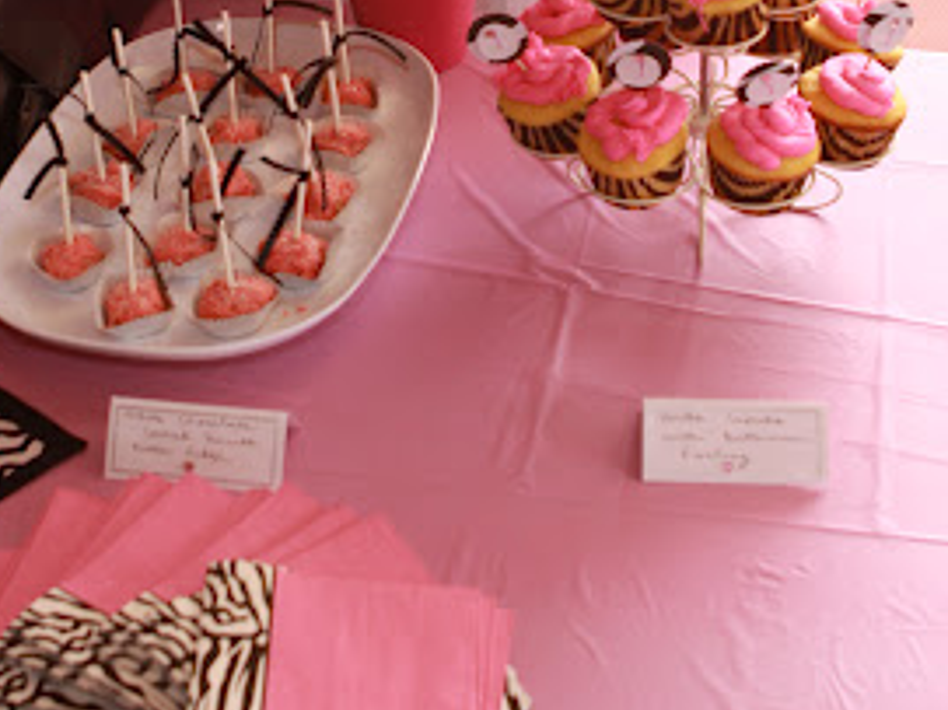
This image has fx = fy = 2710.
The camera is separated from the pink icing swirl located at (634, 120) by 5.2 feet.
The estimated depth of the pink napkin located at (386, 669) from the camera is 4.5 feet.
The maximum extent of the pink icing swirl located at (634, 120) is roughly 0.2 feet.
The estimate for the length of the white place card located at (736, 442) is 0.3 feet.
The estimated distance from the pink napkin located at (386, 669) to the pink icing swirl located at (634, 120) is 1.2 feet.
